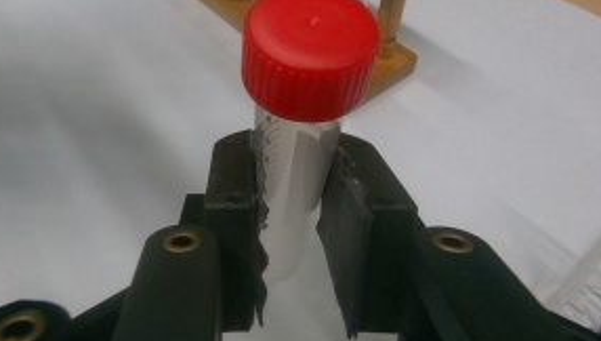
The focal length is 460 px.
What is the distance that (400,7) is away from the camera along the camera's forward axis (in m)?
0.279

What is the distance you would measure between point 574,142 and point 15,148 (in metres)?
0.343

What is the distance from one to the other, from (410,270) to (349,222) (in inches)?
0.51

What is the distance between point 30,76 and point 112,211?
0.462ft

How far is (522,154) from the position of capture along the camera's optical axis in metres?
0.286

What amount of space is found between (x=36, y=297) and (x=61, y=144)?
0.327ft

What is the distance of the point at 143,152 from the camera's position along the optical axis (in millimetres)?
271

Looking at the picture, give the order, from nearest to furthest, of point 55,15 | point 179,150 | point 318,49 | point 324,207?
point 318,49, point 324,207, point 179,150, point 55,15

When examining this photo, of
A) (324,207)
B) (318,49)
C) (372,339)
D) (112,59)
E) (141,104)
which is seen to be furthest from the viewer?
(112,59)

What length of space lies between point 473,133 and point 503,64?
0.075 m

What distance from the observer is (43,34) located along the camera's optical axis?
33.5 cm

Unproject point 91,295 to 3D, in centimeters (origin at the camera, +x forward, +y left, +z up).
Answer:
(21.6, 10.2, -6.2)

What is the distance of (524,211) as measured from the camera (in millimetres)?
263

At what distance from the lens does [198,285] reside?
0.197 feet

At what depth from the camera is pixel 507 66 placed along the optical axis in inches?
13.16

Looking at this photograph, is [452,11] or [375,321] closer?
[375,321]

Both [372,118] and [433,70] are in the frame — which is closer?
[372,118]

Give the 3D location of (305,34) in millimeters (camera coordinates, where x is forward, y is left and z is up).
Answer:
(54, -1, 16)

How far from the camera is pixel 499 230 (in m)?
0.254

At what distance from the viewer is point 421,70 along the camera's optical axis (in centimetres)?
32.7

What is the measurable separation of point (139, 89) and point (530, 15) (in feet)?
0.997

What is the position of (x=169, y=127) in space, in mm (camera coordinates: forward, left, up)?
(283, 84, 27)

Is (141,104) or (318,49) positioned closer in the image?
(318,49)
